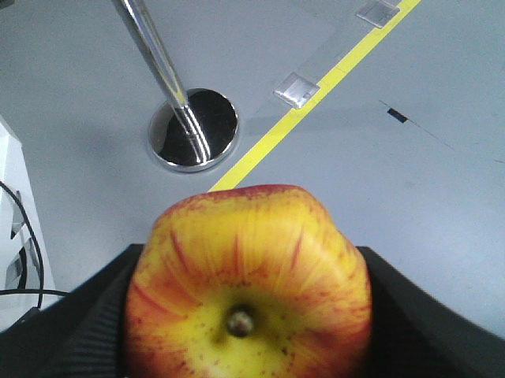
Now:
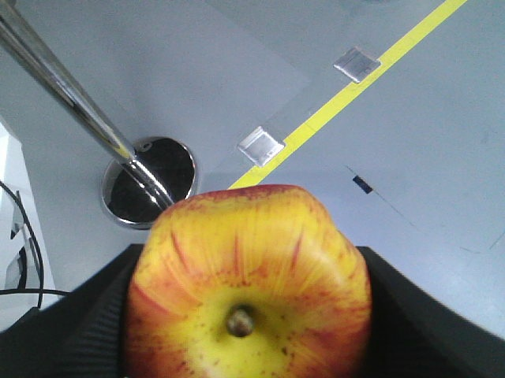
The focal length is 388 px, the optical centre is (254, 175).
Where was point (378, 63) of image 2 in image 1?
[397, 9]
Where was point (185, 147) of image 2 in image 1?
[225, 96]
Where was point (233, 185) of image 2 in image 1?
[275, 126]
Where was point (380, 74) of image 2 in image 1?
[401, 18]
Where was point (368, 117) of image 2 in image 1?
[395, 57]
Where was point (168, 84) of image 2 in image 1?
[199, 43]
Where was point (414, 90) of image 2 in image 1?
[434, 30]
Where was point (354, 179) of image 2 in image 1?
[389, 112]
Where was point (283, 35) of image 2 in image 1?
out of view
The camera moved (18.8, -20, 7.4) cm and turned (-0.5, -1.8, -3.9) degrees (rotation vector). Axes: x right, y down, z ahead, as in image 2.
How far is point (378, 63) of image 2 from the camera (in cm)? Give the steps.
In image 1: (397, 9)
Lens distortion: small
Corrected for the turn = (397, 9) rotated by (0.5, 1.8, 3.9) degrees = (423, 14)
Shift in y = 14 - 63 = -49 px
Pixels from centre = 14 - 175 = -161 px
Depth = (focal length × move down - pixels from centre × move ahead) / shift = (388 × (-20) - (-161) × 7.4) / (-49) = (-7760 - (-1191.4)) / (-49) = -6568.6 / (-49) = 134.1 cm
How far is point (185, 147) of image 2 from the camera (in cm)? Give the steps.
In image 1: (225, 96)
Lens distortion: small
Corrected for the turn = (225, 96) rotated by (0.5, 1.8, 3.9) degrees = (243, 91)
Shift in x = 243 - 185 = 58 px
Pixels from centre = 243 - 254 = -11 px
Depth = (focal length × move right - pixels from centre × move ahead) / shift = (388 × 18.8 - (-11) × 7.4) / 58 = (7294.4 - (-81.4)) / 58 = 7375.8 / 58 = 127.2 cm
